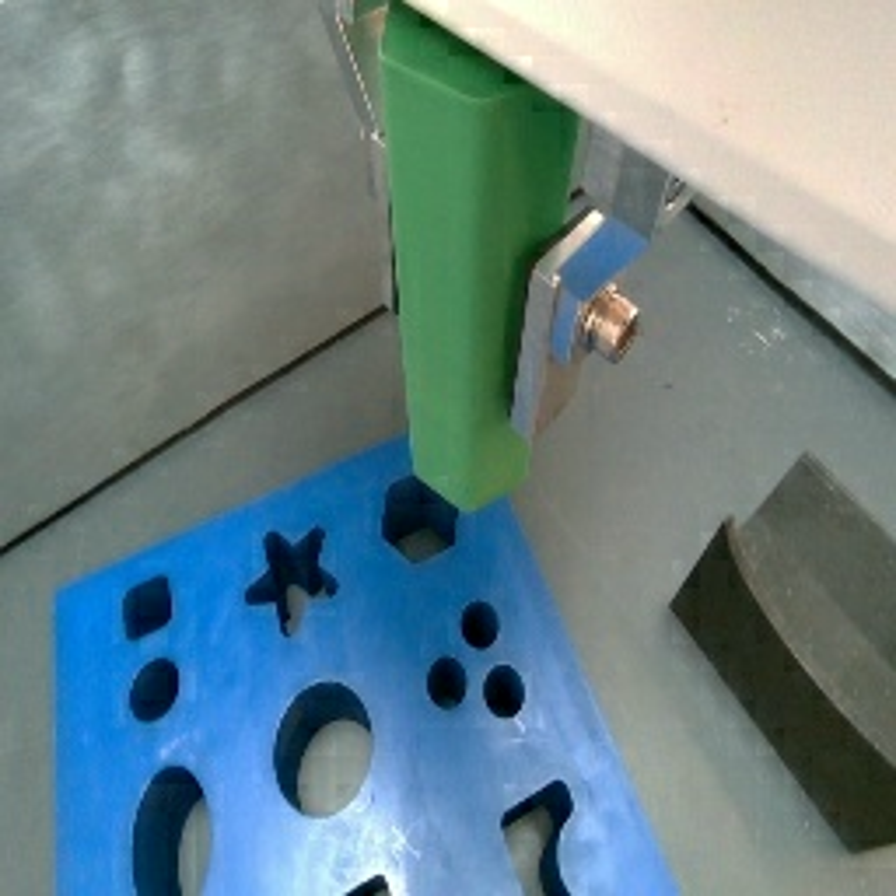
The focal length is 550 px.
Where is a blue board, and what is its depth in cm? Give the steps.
Position in the image: (180, 677)
Endpoints: (57, 668), (575, 668)
Apparent size = 575 - 57 = 518 px
Physical size: about 24.3 cm
Distance = focal length * physical size / apparent size = 550 * 24.3 / 518 = 25.8 cm
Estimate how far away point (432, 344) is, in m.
0.138
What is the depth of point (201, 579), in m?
0.275
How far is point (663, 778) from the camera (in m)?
0.280
